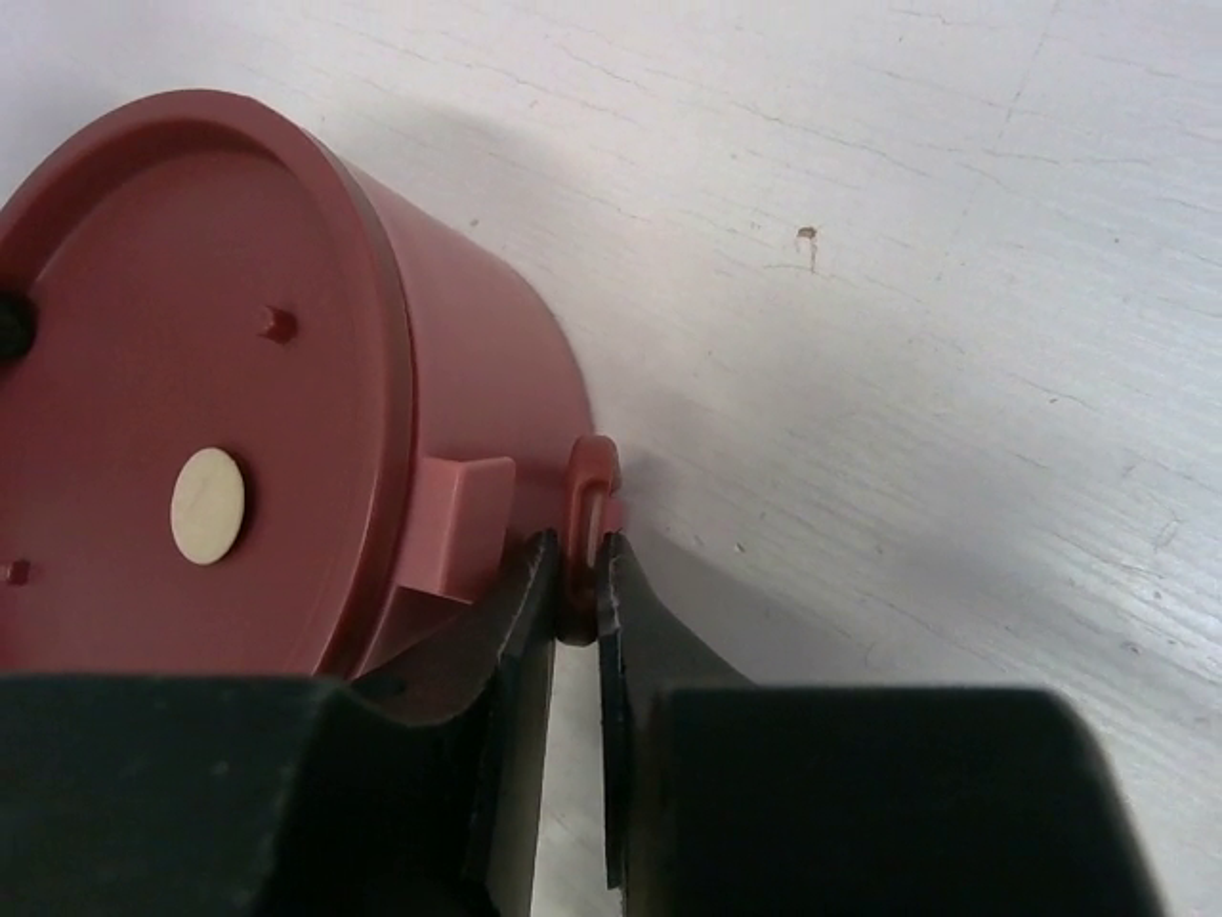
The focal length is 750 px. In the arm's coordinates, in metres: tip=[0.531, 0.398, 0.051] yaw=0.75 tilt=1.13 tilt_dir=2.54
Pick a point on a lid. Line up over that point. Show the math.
Lid: pixel (214, 377)
Where the gripper would land: (579, 553)
Gap right in the image ≈ -0.054 m
Gap up in the image ≈ 0.030 m
Image right, in the arm's axes = (cos(yaw), sin(yaw)) = (cos(0.75), sin(0.75)) = (0.732, 0.682)
Image up, in the arm's axes = (-sin(yaw), cos(yaw)) = (-0.682, 0.732)
Move = gap right × image right + gap up × image up = -0.054 × (0.732, 0.682) + 0.030 × (-0.682, 0.732) = (-0.060, -0.015) m
Target = tip + move = (0.531, 0.398) + (-0.060, -0.015) = (0.471, 0.383) m
Length of the move = √((-0.060)² + (-0.015)²) = 0.062 m
Lined up before the move (within 0.02 m)? 0.062 ≥ 0.02, so no
